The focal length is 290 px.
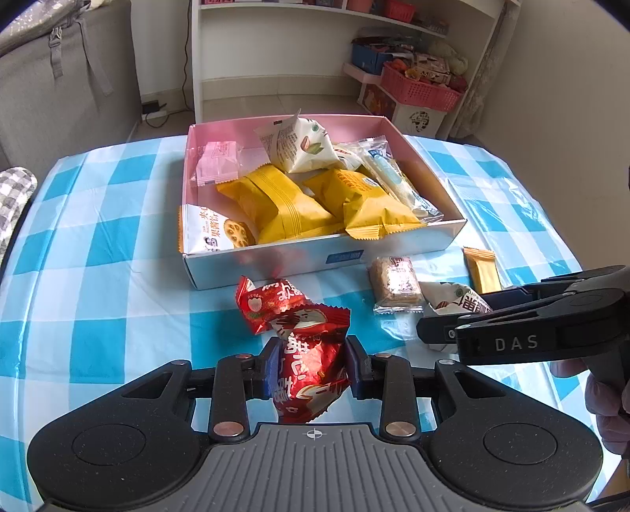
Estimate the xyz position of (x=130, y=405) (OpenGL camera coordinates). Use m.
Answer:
(-0.049, -0.035, -0.061)

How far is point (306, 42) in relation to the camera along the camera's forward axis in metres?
0.94

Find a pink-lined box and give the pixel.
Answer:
[275, 272]

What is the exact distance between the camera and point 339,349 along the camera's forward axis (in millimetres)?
136

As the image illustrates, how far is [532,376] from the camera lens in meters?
0.22

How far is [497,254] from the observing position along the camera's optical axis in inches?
12.02

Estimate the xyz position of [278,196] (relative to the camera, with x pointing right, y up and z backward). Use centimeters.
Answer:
(-3.0, 6.1, -23.1)

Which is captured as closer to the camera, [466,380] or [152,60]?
[466,380]

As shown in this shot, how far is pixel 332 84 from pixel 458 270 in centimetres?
121.8

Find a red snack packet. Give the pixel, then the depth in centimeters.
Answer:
(308, 370), 12.8 centimeters

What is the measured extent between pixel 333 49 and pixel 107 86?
94.6 centimetres

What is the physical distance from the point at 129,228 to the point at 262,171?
0.14 metres

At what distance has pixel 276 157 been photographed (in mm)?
266

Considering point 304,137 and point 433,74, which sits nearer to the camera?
point 304,137

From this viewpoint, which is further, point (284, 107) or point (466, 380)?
point (284, 107)

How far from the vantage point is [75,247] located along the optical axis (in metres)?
0.22

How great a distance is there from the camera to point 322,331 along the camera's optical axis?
0.14 metres

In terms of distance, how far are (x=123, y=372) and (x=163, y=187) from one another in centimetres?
20.1

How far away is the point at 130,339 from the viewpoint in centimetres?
19.4
